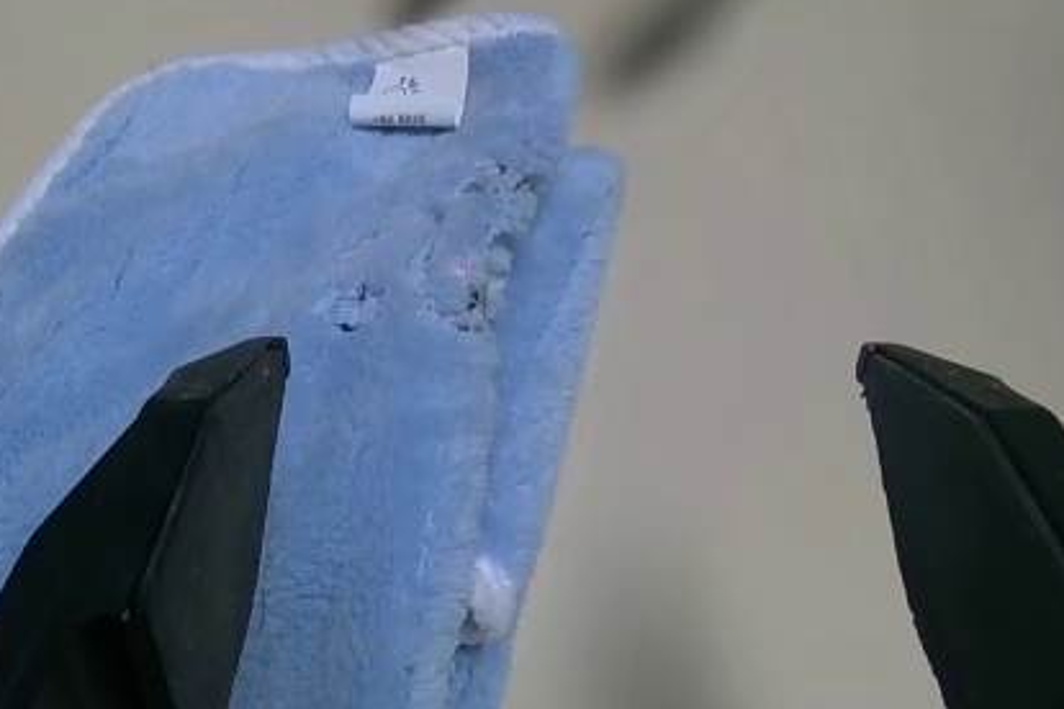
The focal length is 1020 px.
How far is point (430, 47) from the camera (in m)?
0.277
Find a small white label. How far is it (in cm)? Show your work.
Location: (404, 98)
Edges: (368, 88), (466, 88)
Span in pixels = 466 - 368 = 98 px
Actual span ~ 2.6 cm
Distance from the camera = focal length * actual span / span in pixels = 1020 * 2.6 / 98 = 27.1 cm
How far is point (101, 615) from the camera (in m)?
0.075
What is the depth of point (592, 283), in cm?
24.2
